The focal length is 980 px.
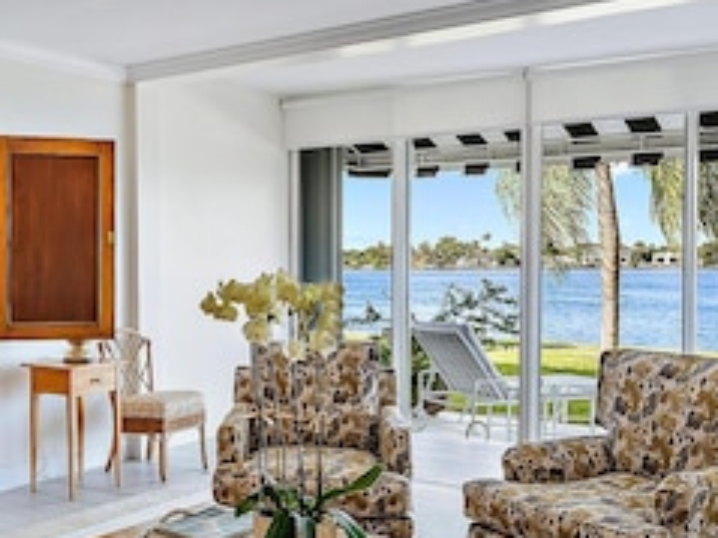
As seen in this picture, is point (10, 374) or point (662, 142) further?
point (662, 142)

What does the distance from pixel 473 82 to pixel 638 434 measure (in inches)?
143

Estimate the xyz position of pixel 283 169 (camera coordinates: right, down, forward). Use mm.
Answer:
(-603, -761, 7579)

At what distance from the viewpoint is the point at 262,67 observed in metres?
5.67

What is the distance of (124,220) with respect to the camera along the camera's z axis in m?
5.96

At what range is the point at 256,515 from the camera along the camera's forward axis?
2.75 m

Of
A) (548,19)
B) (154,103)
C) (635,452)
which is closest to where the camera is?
(635,452)

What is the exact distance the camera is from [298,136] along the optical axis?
7.51m

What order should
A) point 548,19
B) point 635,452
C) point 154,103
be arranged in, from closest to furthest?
point 635,452
point 548,19
point 154,103

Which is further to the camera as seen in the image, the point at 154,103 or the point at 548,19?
the point at 154,103

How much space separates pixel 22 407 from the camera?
5.34m

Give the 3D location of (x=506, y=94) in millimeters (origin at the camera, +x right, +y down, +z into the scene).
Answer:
(932, -1155, 6797)

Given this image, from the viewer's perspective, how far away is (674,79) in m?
6.34

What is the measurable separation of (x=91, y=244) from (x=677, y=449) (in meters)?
2.90

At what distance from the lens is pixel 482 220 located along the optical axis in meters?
7.05

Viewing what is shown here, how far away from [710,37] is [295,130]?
290 cm

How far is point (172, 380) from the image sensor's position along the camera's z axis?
6.29 metres

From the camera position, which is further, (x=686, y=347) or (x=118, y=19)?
(x=686, y=347)

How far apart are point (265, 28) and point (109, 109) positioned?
4.27ft

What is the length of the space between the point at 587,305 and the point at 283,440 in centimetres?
316

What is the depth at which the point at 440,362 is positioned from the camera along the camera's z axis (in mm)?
7035

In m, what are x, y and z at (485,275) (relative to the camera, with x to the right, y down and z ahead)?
(0.83, 0.04, 7.05)

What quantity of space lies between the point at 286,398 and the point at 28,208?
174cm
